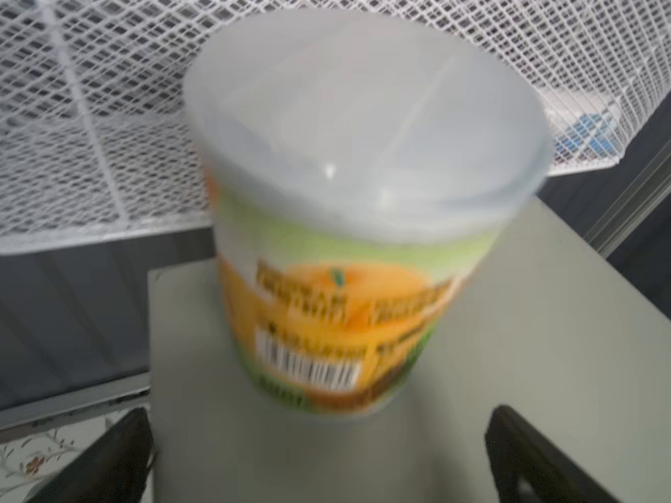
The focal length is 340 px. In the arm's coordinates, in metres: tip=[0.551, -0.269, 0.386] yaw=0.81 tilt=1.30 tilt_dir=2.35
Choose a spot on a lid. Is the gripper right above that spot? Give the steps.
Lid: pixel (361, 122)
Going straight down, the gripper lands at: (316, 429)
Offset right in the image: about 0.000 m
Offset up in the image: about 0.020 m
Image right, in the arm's axes = (cos(yaw), sin(yaw)) = (cos(0.81), sin(0.81)) = (0.689, 0.724)
Image up, in the arm's axes = (-sin(yaw), cos(yaw)) = (-0.724, 0.689)
Move = offset right * image right + offset up * image up = 0.000 * (0.689, 0.724) + 0.020 * (-0.724, 0.689) = (-0.014, 0.014) m
Target = tip + move = (0.551, -0.269) + (-0.014, 0.014) = (0.537, -0.255) m
Length of the move = sqrt((-0.014)^2 + 0.014^2) = 0.01980 m
Lined up (within 0.02 m)? 0.01980 < 0.02, so yes
